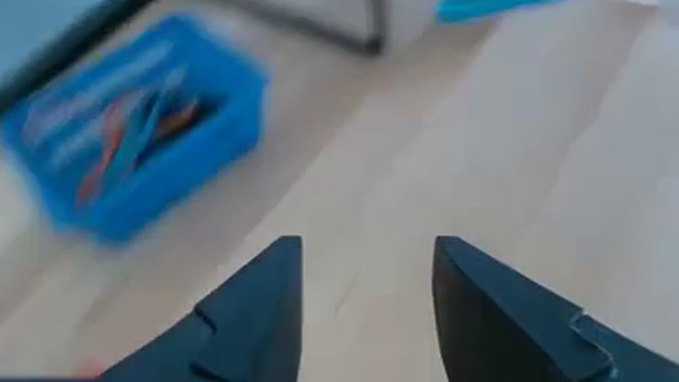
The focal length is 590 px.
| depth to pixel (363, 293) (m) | 0.341 |
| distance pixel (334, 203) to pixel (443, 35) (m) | 0.171 |
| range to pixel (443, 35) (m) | 0.454 |
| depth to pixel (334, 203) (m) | 0.378 |
